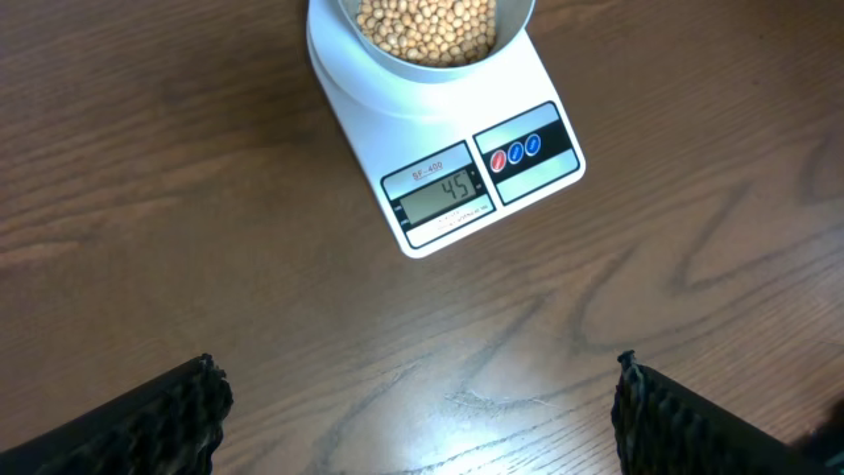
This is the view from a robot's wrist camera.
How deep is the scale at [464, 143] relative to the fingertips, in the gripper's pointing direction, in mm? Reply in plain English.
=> Moving straight along its axis, the tool tip reaches the level of the scale at [464, 143] after 231 millimeters.
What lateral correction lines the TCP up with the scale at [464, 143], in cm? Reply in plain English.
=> The lateral shift required before the jaws line up with the scale at [464, 143] is 3 centimeters right.
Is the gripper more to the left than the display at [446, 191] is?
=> Yes
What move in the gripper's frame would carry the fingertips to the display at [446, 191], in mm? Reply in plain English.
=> The fingertips will meet the display at [446, 191] after a gripper-frame move of 14 millimeters right, 32 millimeters down and 215 millimeters forward.
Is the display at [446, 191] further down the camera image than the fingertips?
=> No.
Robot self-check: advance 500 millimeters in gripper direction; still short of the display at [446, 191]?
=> No
